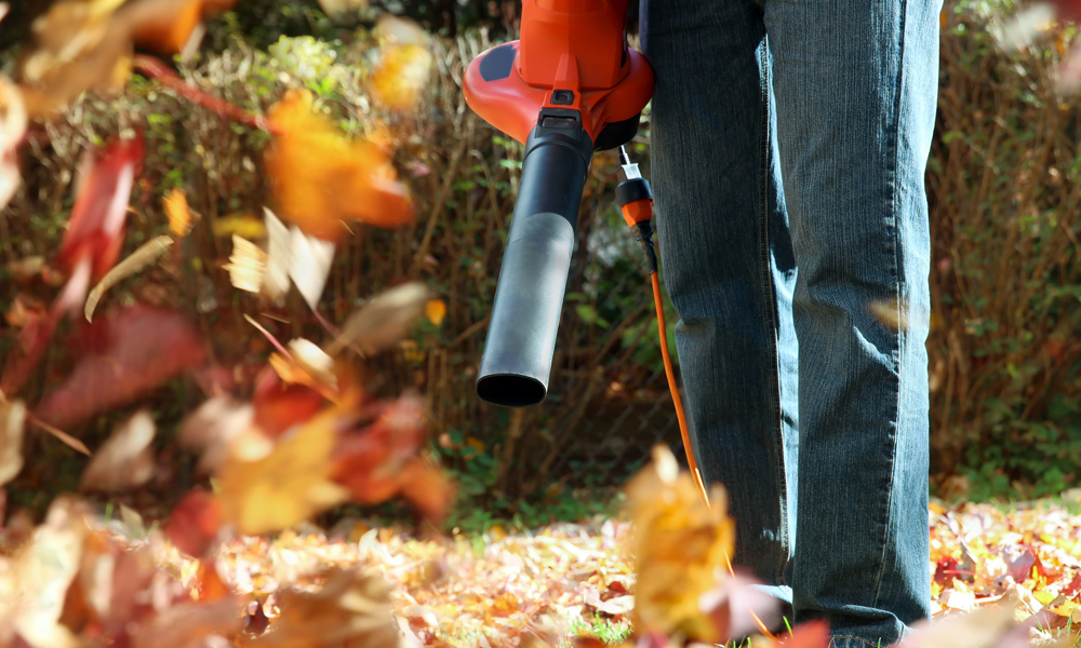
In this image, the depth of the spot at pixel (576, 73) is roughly 66.3 in.
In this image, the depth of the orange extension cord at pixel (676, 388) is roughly 73.7 in.
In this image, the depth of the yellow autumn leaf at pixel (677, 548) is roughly 31.8 in.
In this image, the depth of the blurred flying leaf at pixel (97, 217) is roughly 32.0 in.
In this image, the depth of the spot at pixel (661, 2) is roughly 74.6 in.
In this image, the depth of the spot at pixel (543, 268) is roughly 50.7 in.
